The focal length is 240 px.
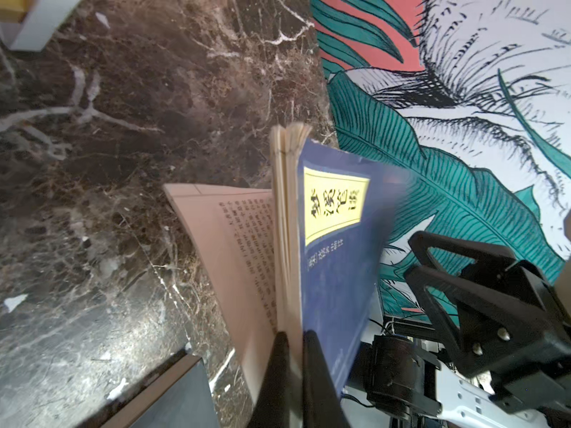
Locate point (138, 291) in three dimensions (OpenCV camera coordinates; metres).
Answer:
(-0.102, 0.050, 0.174)

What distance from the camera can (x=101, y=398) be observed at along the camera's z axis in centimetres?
15.6

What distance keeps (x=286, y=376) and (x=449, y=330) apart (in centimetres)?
16.6

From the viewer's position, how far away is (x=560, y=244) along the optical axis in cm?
43.1

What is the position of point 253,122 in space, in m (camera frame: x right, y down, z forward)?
(-0.037, -0.099, 0.276)

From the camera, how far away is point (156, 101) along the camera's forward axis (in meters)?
0.19

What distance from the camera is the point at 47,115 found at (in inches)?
5.41

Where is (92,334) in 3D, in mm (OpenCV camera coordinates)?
(-116, 68, 153)

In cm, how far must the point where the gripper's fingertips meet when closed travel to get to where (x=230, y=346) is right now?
17.0

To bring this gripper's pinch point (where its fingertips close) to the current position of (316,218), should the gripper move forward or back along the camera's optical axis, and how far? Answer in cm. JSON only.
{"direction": "forward", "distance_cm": 1.8}

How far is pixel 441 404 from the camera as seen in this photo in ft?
0.96

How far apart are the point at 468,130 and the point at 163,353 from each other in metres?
0.55

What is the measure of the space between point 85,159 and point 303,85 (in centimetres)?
31.3

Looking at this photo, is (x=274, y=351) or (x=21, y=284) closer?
(x=274, y=351)

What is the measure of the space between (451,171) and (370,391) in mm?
401

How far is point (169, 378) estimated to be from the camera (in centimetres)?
18.2

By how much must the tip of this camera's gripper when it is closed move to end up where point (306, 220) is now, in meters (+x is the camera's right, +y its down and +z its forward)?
(0.005, -0.045, 0.007)

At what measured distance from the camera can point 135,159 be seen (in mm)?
174

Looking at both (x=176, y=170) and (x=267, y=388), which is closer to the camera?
(x=267, y=388)

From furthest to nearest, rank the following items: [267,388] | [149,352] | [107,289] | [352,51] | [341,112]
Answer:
[341,112]
[352,51]
[149,352]
[107,289]
[267,388]

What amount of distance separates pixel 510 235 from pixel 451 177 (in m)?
0.16

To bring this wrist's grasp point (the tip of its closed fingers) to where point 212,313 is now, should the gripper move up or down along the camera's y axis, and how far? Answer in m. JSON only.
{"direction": "down", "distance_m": 0.036}

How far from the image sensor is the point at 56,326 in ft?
0.46

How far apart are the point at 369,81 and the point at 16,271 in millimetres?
537

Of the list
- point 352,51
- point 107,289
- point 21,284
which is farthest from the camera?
point 352,51

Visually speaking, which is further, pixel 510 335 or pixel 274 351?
pixel 510 335

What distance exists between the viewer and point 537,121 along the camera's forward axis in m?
0.37
